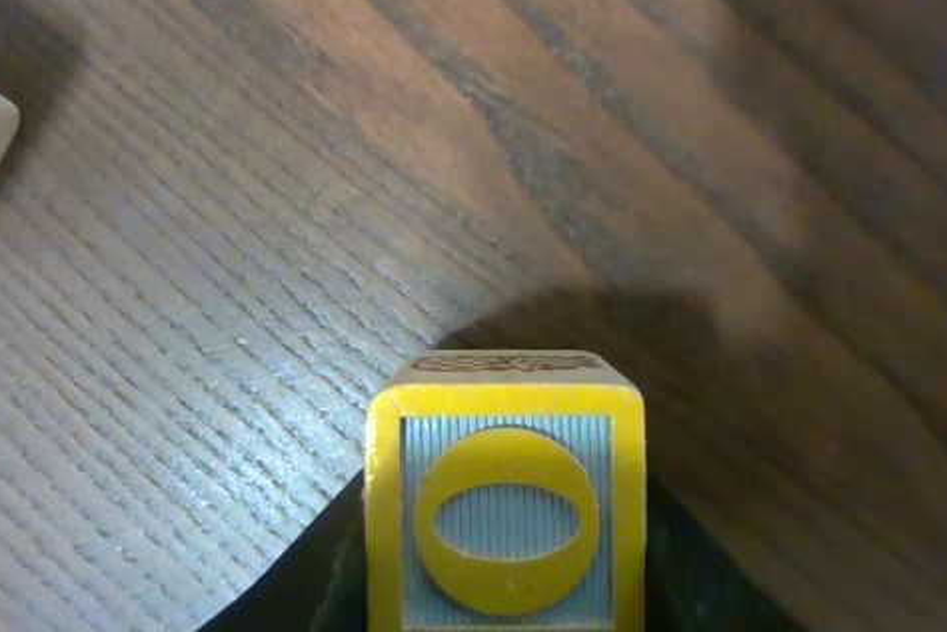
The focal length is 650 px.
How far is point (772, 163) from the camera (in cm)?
9.8
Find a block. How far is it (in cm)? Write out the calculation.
Location: (504, 433)
Edge pixels: (364, 491), (644, 491)
Apparent span = 644 - 364 = 280 px
Real span ≈ 3.1 cm
Depth = focal length · real span / apparent span = 650 · 3.1 / 280 = 7.2 cm
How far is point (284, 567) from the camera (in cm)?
6.7
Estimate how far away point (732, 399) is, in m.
0.098
